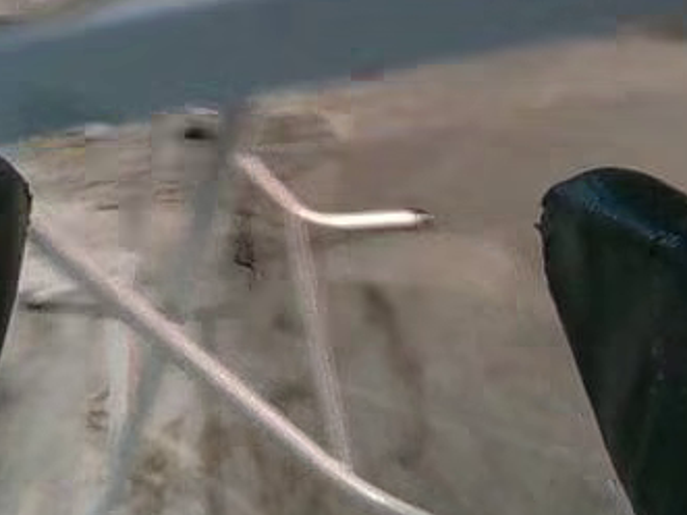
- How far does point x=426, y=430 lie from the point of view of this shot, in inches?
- 39.9 inches
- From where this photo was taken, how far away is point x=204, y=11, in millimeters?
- 270 millimeters
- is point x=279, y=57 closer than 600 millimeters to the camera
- Yep
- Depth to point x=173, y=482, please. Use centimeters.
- 98.1 centimeters
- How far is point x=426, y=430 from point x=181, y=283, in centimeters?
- 45.5 centimeters
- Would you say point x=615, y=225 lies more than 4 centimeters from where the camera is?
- Yep
